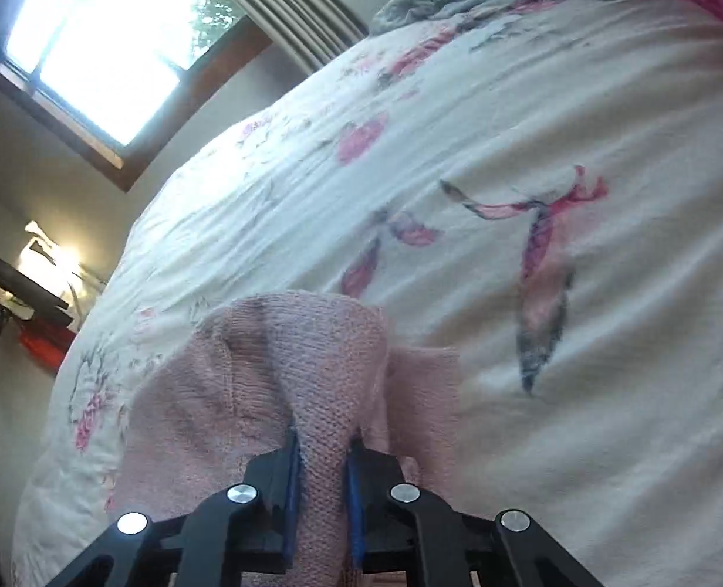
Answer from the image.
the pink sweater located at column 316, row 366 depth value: 12.1 cm
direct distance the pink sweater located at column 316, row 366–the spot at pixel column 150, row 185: 234.4 cm
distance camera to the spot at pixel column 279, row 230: 37.9 cm
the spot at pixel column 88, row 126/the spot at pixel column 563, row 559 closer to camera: the spot at pixel column 563, row 559
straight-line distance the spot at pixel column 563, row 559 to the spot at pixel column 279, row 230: 37.5 cm
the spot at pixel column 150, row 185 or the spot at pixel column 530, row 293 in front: the spot at pixel column 530, row 293
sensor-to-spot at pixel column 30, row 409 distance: 154.4 cm
